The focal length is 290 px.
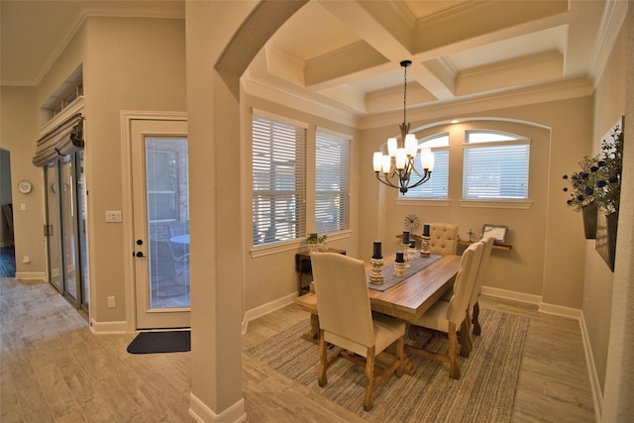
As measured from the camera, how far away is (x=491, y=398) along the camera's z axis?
2.21 meters

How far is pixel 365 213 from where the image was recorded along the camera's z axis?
550 centimetres

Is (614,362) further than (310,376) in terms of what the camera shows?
No

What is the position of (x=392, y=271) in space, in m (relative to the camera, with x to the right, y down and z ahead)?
(0.79, 0.63, 3.04)

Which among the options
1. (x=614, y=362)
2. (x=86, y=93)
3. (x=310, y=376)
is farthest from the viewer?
(x=86, y=93)

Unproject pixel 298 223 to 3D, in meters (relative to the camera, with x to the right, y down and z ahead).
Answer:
(-0.27, 0.18, 4.32)

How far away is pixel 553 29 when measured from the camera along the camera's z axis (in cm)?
286

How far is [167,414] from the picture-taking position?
203cm

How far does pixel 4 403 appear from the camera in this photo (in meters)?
2.13

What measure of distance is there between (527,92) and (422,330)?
3390 millimetres

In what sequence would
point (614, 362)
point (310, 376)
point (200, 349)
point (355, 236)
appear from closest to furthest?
point (614, 362) → point (200, 349) → point (310, 376) → point (355, 236)

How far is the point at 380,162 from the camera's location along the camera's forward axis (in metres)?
3.35

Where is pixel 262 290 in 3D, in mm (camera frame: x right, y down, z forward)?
(-710, 1023, 3773)

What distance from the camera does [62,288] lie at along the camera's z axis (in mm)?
4332

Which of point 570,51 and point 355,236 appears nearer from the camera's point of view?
point 570,51

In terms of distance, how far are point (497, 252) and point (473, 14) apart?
332 cm

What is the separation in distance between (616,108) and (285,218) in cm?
341

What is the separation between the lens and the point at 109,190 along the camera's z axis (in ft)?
9.98

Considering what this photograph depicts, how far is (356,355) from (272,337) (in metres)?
0.97

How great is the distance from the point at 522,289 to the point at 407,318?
313cm

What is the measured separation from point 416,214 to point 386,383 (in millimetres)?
3258

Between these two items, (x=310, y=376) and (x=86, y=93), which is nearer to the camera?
(x=310, y=376)

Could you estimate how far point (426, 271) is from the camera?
10.0ft
